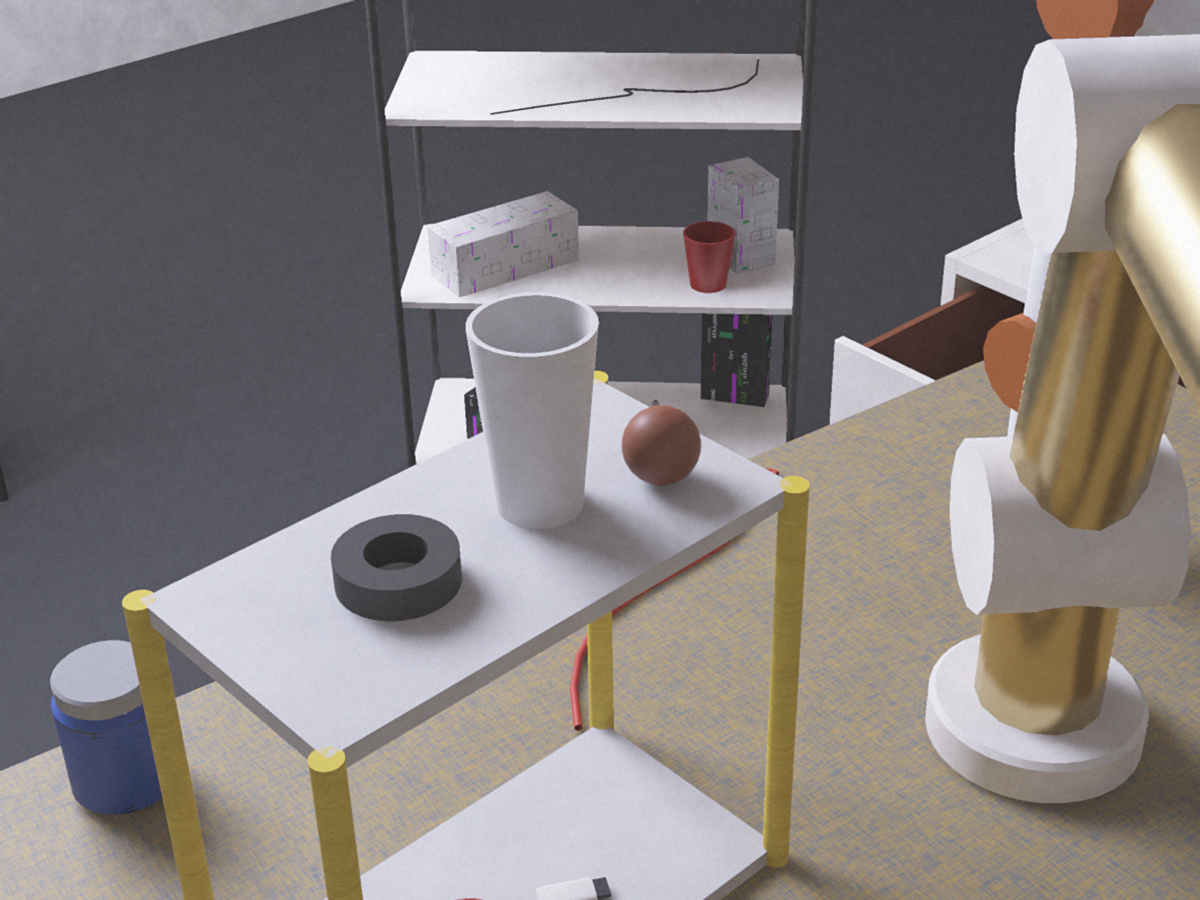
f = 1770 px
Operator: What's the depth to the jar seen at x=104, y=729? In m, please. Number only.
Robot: 1.098
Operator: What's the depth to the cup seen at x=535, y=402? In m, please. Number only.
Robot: 0.868
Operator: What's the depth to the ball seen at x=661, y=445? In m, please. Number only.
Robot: 0.922
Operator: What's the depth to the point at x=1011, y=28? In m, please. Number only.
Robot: 4.581
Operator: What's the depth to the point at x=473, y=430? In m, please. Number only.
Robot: 2.463
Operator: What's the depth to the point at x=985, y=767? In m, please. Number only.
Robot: 1.136
